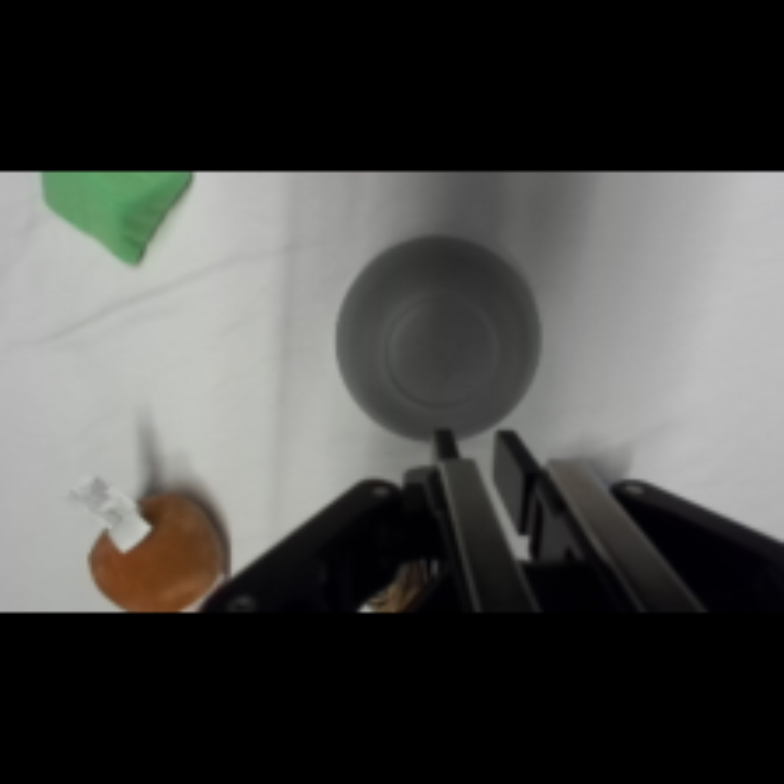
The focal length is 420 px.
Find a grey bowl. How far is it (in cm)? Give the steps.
Pixel: (435, 334)
Endpoints: (337, 339), (540, 339)
Size in pixels = 540 - 337 = 203 px
Actual size ≈ 15.6 cm
Depth = focal length · actual size / size in pixels = 420 · 15.6 / 203 = 32.3 cm
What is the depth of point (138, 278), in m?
0.362
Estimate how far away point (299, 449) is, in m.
0.391
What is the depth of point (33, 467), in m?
0.404
